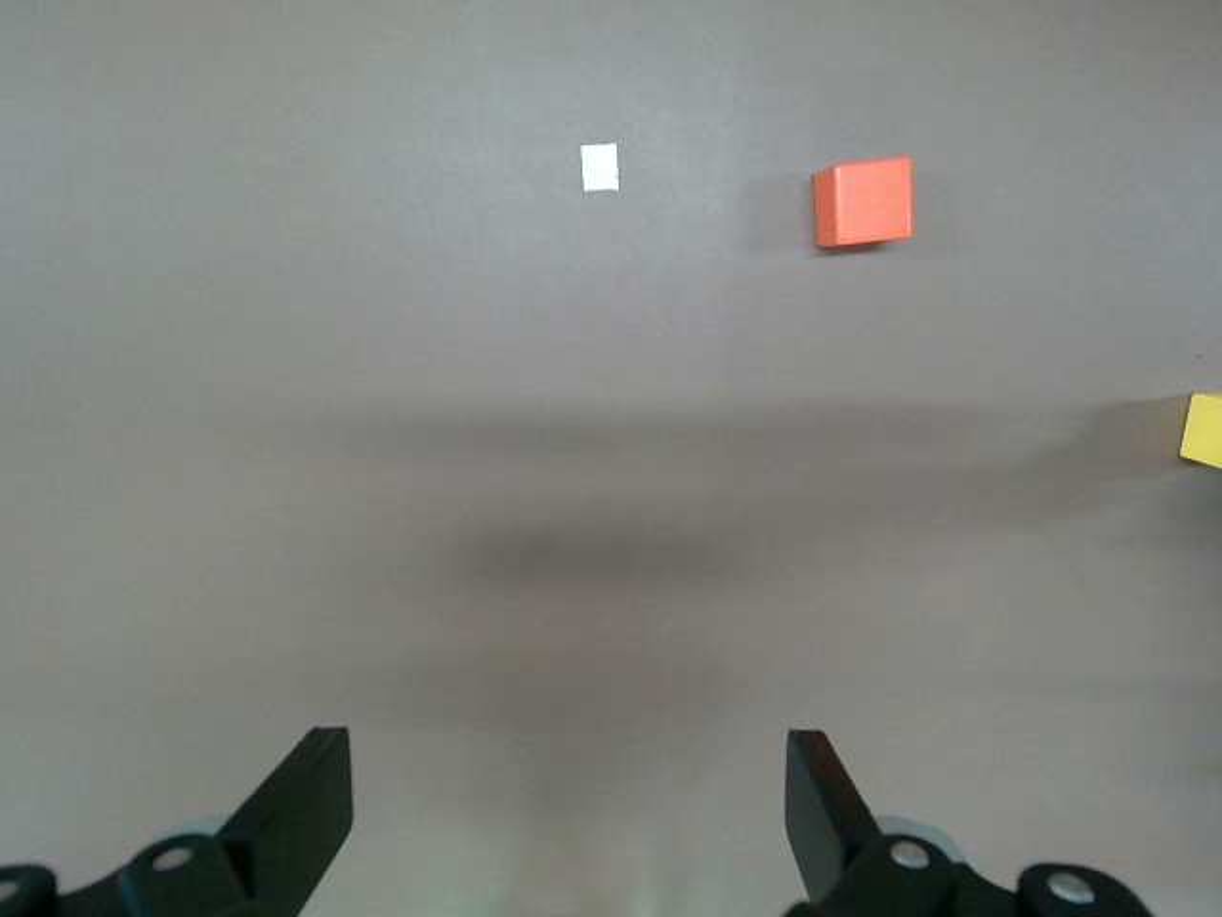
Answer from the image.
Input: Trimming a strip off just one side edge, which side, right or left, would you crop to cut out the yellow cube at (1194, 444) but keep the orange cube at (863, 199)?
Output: right
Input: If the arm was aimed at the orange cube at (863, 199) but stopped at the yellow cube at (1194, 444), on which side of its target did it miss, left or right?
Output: right
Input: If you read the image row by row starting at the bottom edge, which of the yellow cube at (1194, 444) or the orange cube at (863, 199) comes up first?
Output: the yellow cube
